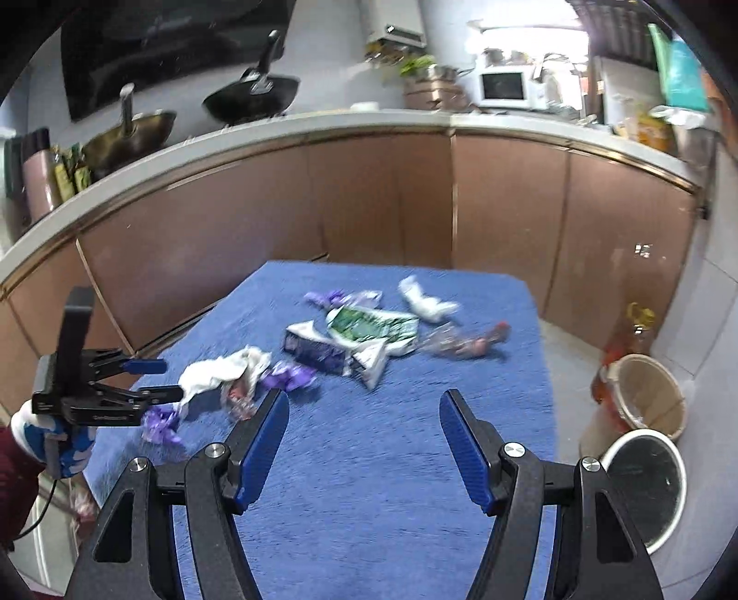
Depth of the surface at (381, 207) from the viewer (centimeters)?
81.9 cm.
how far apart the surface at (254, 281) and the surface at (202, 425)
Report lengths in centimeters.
36.7 cm.
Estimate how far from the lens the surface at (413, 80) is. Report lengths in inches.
41.8 in.
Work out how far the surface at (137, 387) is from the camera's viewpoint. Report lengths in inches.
14.1 in.
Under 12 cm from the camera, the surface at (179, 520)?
No.
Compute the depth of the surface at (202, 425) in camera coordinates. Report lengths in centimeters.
29.6 cm.
